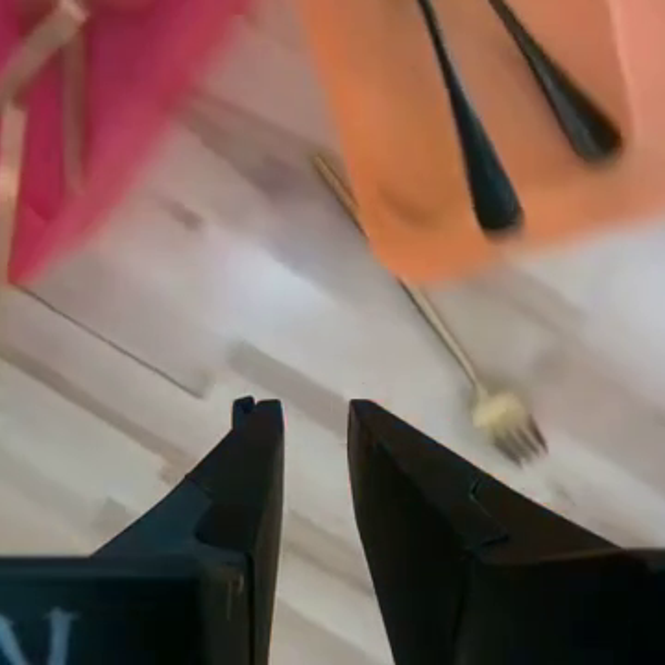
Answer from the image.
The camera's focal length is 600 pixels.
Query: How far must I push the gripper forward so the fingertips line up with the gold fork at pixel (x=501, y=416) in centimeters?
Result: 16.7 cm from the fingertips.
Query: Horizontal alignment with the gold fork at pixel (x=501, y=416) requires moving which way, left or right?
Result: Right, no doubt.
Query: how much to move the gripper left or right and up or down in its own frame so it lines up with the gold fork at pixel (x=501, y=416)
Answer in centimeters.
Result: The alignment correction needed for the gold fork at pixel (x=501, y=416) in the gripper's frame is 10.4 cm to the right and 9.0 cm down.
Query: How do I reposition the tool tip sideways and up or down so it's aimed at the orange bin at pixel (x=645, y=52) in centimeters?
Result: Move the gripper 14.1 cm to the right and 7.5 cm up.
